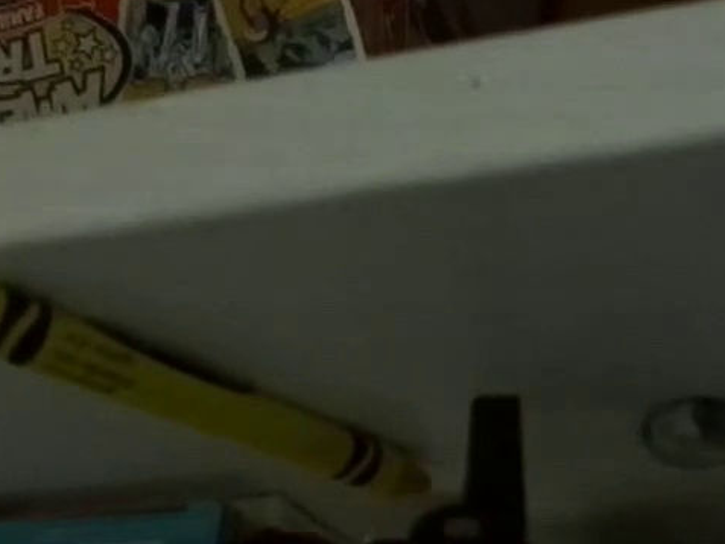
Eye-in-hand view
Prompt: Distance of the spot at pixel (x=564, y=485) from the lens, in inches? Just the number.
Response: 8.0

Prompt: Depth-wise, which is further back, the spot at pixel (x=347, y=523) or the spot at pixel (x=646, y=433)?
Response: spot at pixel (x=347, y=523)

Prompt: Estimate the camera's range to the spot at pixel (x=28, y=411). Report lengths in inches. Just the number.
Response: 7.3

